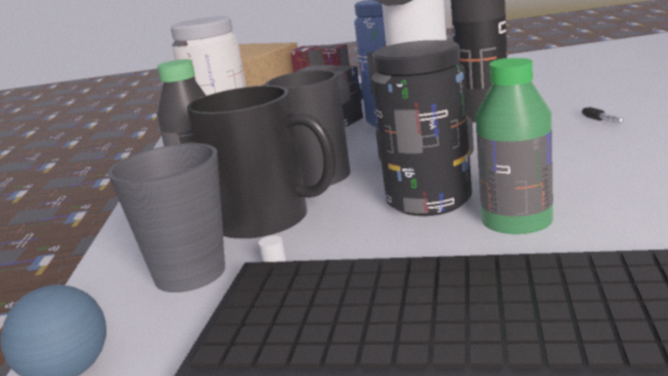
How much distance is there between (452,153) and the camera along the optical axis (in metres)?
0.515

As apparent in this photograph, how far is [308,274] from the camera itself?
0.442m

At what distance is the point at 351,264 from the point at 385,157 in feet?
0.393

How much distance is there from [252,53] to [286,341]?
1.796 ft

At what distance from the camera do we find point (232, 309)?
413 mm

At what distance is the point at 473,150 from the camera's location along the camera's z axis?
651 millimetres

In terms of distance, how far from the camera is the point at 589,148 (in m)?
0.629

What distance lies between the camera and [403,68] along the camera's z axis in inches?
19.30

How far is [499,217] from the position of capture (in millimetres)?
489

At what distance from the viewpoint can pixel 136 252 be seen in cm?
54.8

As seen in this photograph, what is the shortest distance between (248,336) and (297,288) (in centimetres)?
5.4

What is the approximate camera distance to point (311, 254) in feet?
1.648

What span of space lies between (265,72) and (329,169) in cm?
34.2

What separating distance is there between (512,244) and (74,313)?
29.4 centimetres

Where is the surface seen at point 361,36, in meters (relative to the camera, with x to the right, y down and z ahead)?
(0.031, -0.172, 0.741)

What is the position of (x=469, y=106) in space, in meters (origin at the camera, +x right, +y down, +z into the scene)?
(0.155, -0.094, 0.746)

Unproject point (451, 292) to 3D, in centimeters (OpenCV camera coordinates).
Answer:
(7.1, 6.3, 39.6)
